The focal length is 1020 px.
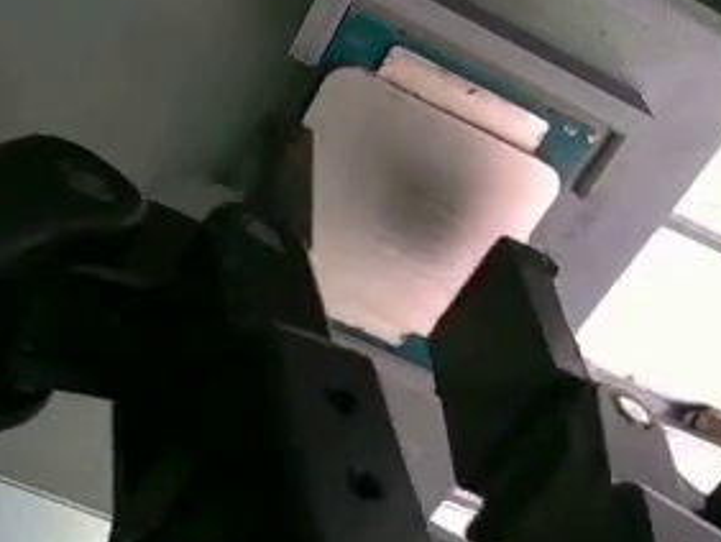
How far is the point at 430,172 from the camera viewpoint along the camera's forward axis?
164 millimetres

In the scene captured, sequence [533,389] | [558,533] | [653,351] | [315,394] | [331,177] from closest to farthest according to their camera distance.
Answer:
1. [315,394]
2. [558,533]
3. [533,389]
4. [331,177]
5. [653,351]

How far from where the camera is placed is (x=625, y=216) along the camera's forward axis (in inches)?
7.24

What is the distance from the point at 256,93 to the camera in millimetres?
173

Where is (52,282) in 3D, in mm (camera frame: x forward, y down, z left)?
(104, 1, 32)

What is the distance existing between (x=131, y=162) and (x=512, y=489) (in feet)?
0.300

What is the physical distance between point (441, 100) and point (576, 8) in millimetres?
28

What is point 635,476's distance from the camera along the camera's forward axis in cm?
11.3

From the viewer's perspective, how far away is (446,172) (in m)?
0.164

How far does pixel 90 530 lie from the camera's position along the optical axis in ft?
0.770

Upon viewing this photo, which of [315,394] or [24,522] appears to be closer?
[315,394]

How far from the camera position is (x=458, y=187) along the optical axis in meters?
0.165

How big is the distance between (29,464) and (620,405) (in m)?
0.141

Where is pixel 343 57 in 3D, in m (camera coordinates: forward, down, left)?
(0.156, -0.033, 0.003)

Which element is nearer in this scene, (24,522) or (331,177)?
(331,177)

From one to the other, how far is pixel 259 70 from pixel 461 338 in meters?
0.057

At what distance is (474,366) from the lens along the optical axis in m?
0.149
